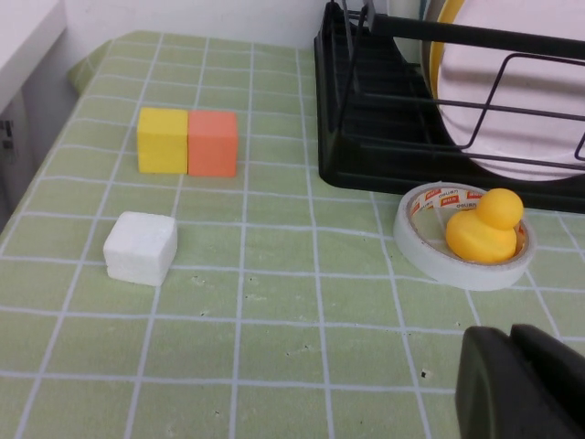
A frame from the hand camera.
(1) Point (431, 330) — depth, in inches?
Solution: About 11.7 in.
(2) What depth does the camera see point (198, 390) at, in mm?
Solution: About 257 mm.
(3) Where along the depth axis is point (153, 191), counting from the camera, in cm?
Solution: About 37.1 cm.
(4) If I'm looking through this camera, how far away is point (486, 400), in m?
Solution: About 0.089 m.
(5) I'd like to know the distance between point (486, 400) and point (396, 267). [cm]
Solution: About 24.8 cm.
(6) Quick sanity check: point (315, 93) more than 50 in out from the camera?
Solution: No.
